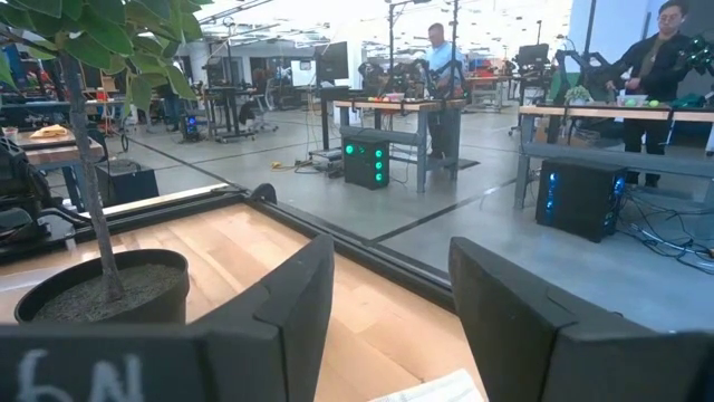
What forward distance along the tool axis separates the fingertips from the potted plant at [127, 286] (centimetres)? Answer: 18.7 cm
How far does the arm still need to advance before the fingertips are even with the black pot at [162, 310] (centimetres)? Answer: 15.2 cm
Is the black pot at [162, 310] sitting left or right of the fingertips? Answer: left
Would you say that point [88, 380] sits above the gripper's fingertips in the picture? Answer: no
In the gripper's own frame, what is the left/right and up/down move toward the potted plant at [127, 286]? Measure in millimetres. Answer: left 227 mm / down 137 mm
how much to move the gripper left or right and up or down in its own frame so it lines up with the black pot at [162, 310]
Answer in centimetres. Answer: left 17.6 cm / down 13.7 cm
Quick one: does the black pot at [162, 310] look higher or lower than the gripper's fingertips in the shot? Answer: lower
